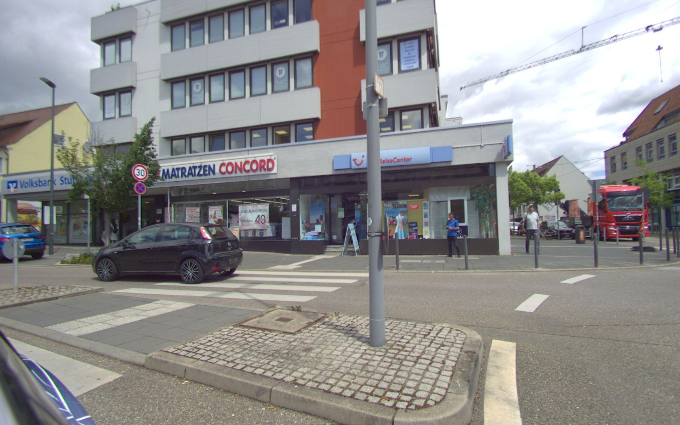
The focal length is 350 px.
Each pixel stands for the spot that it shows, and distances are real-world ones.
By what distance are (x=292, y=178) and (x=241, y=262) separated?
834 cm

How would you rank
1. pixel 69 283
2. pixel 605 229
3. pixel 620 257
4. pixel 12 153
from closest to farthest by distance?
pixel 69 283 < pixel 620 257 < pixel 605 229 < pixel 12 153

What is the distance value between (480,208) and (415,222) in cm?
257

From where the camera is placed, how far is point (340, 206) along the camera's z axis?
61.4 ft

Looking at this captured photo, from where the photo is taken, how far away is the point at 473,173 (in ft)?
48.0

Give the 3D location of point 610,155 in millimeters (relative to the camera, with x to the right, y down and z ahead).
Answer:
(36404, -7194, 46667)

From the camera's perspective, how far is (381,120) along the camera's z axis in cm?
369

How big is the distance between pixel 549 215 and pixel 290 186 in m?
70.1

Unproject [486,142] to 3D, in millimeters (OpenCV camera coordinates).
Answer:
(5813, -2542, 13536)

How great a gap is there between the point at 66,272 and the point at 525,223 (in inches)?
660

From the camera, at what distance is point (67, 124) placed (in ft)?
112

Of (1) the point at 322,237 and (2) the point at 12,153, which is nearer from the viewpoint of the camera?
(1) the point at 322,237

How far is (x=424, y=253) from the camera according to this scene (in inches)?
564

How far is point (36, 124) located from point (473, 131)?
3904 cm

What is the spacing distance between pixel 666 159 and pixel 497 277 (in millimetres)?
41582

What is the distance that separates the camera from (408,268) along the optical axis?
1005 centimetres

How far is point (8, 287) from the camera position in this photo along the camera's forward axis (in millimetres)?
8159

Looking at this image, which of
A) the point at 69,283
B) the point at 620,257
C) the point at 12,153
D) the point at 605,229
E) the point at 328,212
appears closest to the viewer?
the point at 69,283

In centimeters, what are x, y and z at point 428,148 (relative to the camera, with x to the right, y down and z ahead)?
(373, -245, 1410)

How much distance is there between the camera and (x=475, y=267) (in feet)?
33.2

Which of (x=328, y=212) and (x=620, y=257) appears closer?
(x=620, y=257)

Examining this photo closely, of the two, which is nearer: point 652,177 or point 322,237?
point 322,237

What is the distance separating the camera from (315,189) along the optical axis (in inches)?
627
